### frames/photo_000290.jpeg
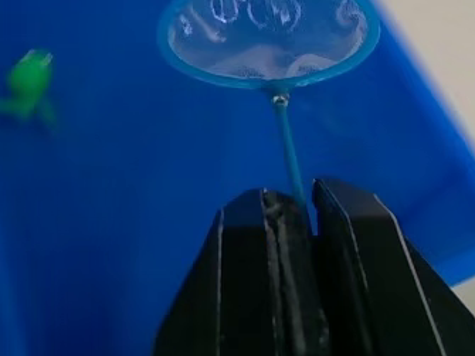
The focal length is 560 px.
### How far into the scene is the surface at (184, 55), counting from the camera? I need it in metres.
0.192 m

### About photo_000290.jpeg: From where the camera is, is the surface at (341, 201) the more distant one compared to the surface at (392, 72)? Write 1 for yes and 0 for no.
0

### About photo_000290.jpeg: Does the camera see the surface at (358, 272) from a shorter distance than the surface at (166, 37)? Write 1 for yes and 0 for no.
1

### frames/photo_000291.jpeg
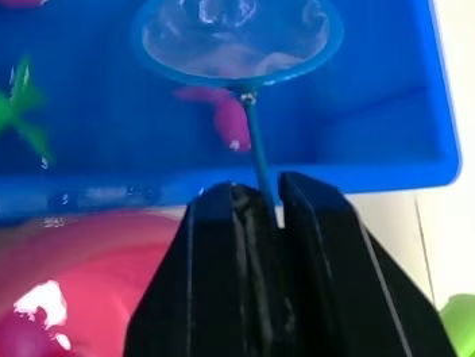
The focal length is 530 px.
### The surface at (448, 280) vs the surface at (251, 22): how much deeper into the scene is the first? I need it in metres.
0.126 m

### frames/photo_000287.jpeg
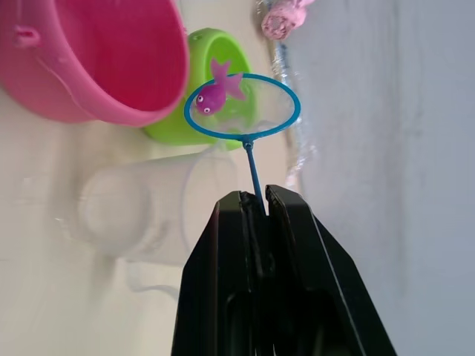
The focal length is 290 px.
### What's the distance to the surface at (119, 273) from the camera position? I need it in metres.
0.270 m

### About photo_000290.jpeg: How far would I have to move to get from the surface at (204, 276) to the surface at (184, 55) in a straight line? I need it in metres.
0.136 m

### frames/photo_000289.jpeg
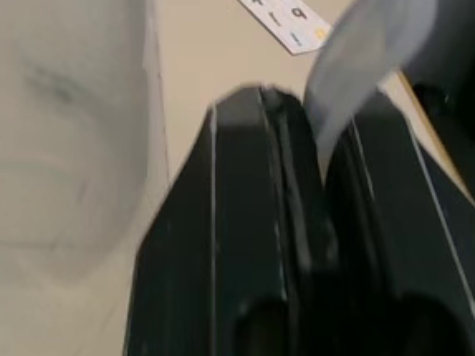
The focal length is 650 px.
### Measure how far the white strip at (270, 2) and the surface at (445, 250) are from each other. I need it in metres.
0.414 m

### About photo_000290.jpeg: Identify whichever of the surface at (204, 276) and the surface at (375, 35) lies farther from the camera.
The surface at (375, 35)

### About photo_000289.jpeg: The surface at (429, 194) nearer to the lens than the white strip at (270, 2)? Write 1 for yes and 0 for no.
1

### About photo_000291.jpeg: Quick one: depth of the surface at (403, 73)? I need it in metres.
0.224 m

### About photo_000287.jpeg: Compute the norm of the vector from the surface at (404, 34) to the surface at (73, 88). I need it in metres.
0.677 m

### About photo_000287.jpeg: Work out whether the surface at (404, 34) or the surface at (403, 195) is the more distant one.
The surface at (403, 195)

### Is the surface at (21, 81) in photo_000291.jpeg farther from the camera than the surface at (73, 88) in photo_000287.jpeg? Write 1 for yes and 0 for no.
1

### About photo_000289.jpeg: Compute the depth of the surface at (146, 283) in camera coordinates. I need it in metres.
0.063 m

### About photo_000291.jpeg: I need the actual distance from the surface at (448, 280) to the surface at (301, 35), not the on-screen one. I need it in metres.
0.200 m

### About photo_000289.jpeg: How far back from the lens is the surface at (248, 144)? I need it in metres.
0.068 m

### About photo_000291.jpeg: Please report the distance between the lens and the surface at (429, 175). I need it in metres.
0.213 m

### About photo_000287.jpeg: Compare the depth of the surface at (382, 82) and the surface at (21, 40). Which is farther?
The surface at (382, 82)

